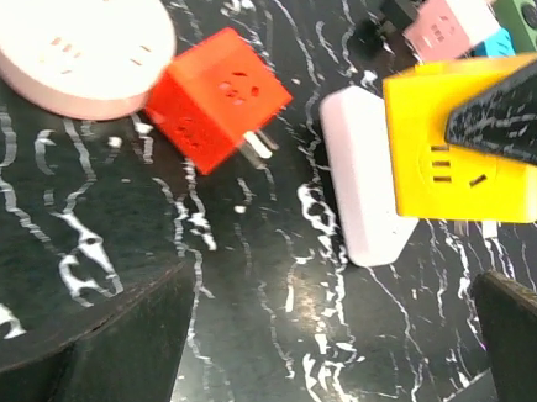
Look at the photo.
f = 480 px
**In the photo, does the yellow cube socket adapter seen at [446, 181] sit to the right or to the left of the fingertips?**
Right

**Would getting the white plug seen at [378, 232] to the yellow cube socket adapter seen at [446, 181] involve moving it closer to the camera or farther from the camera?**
Closer

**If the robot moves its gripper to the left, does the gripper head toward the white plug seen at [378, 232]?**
No

